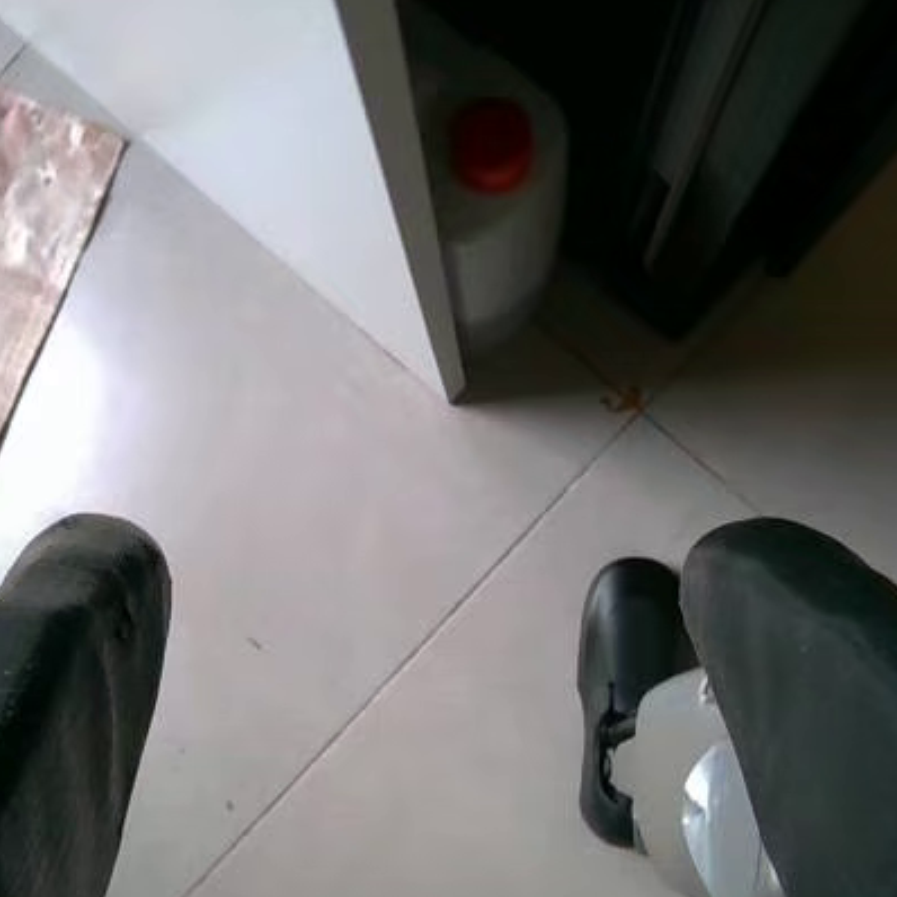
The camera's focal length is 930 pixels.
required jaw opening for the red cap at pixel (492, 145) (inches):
1.6
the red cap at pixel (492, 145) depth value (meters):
0.446
